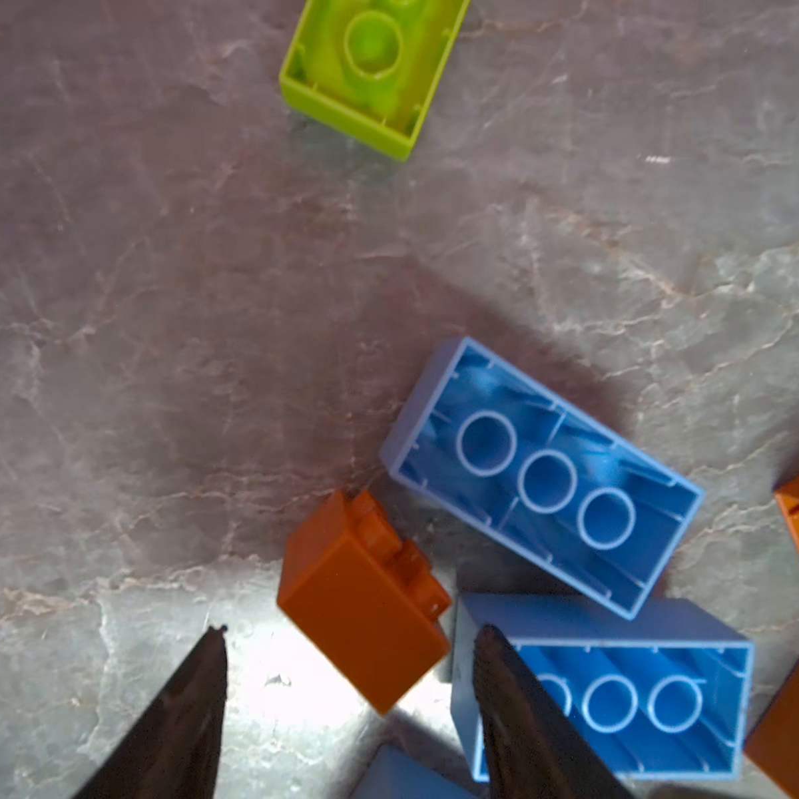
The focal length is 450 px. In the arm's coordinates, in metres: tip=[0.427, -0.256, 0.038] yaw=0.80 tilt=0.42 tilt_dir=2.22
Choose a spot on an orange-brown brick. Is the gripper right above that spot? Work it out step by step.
Orange-brown brick: pixel (362, 594)
Spot straight below the gripper: (347, 656)
Offset right in the picture ≈ 0.002 m
Offset up in the picture ≈ 0.015 m
Picture right, in the arm's axes = (cos(yaw), sin(yaw)) = (cos(0.80), sin(0.80)) = (0.697, 0.717)
Picture up, in the arm's axes = (-sin(yaw), cos(yaw)) = (-0.717, 0.697)
Move = offset right × picture right + offset up × picture up = 0.002 × (0.697, 0.717) + 0.015 × (-0.717, 0.697) = (-0.009, 0.012) m
Goal = tip + move = (0.427, -0.256) + (-0.009, 0.012) = (0.418, -0.244) m
Distance to move = √((-0.009)² + 0.012²) = 0.015 m
Lined up (within 0.02 m)? 0.015 < 0.02, so yes
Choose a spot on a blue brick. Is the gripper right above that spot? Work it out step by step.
Blue brick: pixel (491, 445)
Spot straight below the gripper: (347, 656)
Offset right in the picture ≈ 0.033 m
Offset up in the picture ≈ 0.041 m
Picture right, in the arm's axes = (cos(yaw), sin(yaw)) = (cos(0.80), sin(0.80)) = (0.697, 0.717)
Picture up, in the arm's axes = (-sin(yaw), cos(yaw)) = (-0.717, 0.697)
Move = offset right × picture right + offset up × picture up = 0.033 × (0.697, 0.717) + 0.041 × (-0.717, 0.697) = (-0.006, 0.052) m
Goal = tip + move = (0.427, -0.256) + (-0.006, 0.052) = (0.421, -0.204) m
Distance to move = √((-0.006)² + 0.052²) = 0.052 m
Lined up (within 0.02 m)? 0.052 ≥ 0.02, so no
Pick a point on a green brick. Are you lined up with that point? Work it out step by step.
Green brick: pixel (362, 70)
Spot straight below the gripper: (347, 656)
Offset right in the picture ≈ 0.005 m
Offset up in the picture ≈ 0.119 m
Picture right, in the arm's axes = (cos(yaw), sin(yaw)) = (cos(0.80), sin(0.80)) = (0.697, 0.717)
Picture up, in the arm's axes = (-sin(yaw), cos(yaw)) = (-0.717, 0.697)
Move = offset right × picture right + offset up × picture up = 0.005 × (0.697, 0.717) + 0.119 × (-0.717, 0.697) = (-0.082, 0.087) m
Goal = tip + move = (0.427, -0.256) + (-0.082, 0.087) = (0.345, -0.169) m
Distance to move = √((-0.082)² + 0.087²) = 0.120 m
Lined up (within 0.02 m)? 0.120 ≥ 0.02, so no
